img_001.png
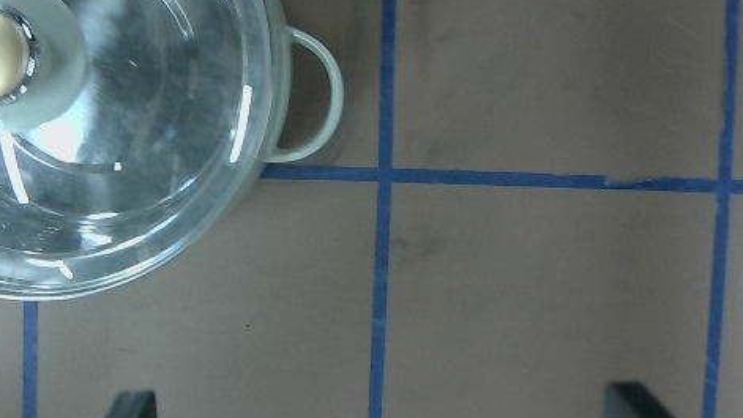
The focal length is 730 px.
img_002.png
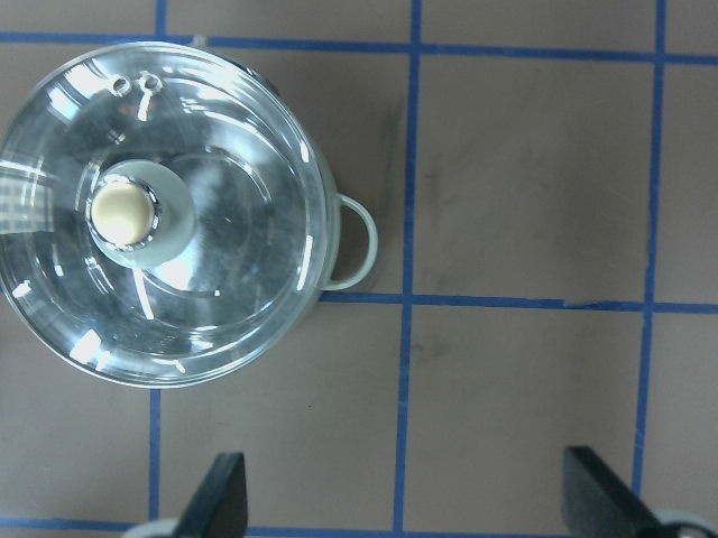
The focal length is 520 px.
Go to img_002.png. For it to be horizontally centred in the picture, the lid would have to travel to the right.
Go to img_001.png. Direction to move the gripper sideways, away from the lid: right.
